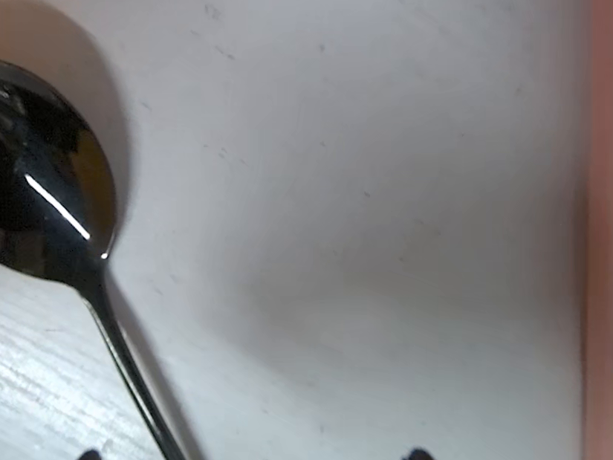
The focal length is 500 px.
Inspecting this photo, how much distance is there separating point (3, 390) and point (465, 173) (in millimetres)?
133

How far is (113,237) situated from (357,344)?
2.80 inches

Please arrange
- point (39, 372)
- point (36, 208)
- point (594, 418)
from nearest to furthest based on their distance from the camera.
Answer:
1. point (36, 208)
2. point (39, 372)
3. point (594, 418)

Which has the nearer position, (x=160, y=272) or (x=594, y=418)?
(x=160, y=272)

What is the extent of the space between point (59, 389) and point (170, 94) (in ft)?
0.26

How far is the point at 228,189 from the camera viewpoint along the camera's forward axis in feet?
0.42

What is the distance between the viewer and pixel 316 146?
129 mm

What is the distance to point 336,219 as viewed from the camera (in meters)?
0.14

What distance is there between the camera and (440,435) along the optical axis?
154 millimetres

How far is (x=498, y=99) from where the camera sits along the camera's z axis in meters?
0.14

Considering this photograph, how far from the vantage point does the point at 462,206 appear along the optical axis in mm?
141

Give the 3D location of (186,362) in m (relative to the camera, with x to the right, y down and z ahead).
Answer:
(-0.033, 0.033, 0.134)

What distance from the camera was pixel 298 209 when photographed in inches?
5.19

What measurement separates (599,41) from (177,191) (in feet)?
0.38

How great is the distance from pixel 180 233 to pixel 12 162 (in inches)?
1.70

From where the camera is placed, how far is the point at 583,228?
0.15 m

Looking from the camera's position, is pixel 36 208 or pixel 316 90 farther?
pixel 316 90

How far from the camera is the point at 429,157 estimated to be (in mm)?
137

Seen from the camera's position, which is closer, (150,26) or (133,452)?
(150,26)

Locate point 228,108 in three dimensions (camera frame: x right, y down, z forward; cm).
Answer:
(-2.0, -2.9, 12.2)

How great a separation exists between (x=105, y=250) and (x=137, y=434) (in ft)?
0.17

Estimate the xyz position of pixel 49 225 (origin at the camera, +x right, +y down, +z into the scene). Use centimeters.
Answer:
(-5.8, -0.1, 10.7)

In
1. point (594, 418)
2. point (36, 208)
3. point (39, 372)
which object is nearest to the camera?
point (36, 208)
